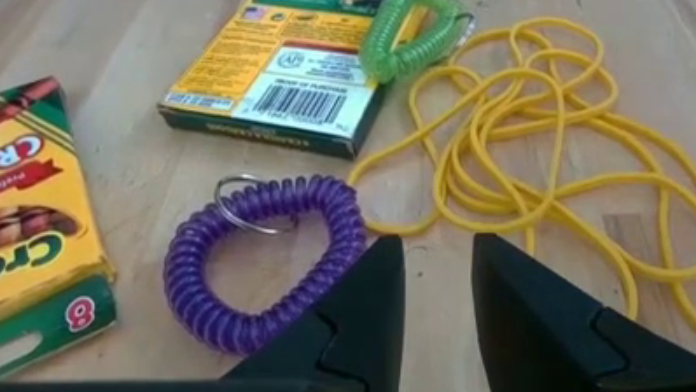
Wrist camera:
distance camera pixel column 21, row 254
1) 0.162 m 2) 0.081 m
1)
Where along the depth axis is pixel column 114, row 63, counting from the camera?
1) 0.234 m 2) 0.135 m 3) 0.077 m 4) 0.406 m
1)
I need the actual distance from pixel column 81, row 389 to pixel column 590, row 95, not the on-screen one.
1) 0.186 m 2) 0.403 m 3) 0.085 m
1)
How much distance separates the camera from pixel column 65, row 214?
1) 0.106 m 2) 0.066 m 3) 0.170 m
3)
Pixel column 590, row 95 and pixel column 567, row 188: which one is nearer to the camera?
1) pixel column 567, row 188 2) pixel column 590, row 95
1)
